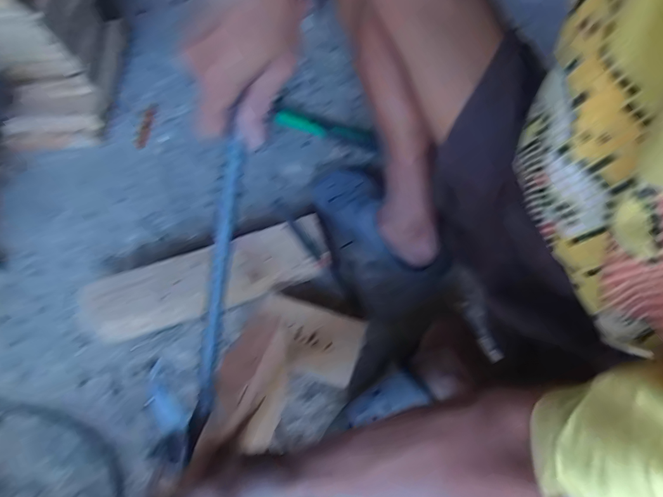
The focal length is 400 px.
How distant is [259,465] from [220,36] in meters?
0.35

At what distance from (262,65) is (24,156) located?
837 millimetres

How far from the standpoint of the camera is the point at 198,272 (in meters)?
0.62

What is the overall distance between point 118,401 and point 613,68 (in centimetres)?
73.2

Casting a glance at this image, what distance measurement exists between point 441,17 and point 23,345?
2.636 ft

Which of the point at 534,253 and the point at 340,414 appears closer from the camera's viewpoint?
the point at 534,253

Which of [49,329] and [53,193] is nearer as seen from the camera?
[49,329]

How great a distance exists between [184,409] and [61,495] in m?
0.20

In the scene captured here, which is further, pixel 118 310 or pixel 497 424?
pixel 118 310

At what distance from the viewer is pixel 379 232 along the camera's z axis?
0.64 meters

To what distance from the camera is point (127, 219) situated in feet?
2.53

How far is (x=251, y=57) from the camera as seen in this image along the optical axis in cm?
27.1

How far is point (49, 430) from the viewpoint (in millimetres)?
616

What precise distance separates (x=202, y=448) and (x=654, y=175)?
1.278 feet

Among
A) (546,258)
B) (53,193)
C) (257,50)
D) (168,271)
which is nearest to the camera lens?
(257,50)

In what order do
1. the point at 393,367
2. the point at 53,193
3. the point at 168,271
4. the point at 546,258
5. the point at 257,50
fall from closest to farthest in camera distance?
the point at 257,50
the point at 546,258
the point at 393,367
the point at 168,271
the point at 53,193

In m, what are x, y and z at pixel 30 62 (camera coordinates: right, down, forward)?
(-0.562, -0.347, 0.739)

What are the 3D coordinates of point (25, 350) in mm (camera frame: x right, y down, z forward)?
(-515, 171, 666)

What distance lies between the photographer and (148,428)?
613 millimetres

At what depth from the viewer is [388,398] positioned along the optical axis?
0.53 m

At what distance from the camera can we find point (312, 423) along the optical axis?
1.972ft

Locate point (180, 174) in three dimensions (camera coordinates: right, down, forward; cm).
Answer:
(-31.0, -15.3, 81.4)

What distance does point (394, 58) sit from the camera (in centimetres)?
48.8
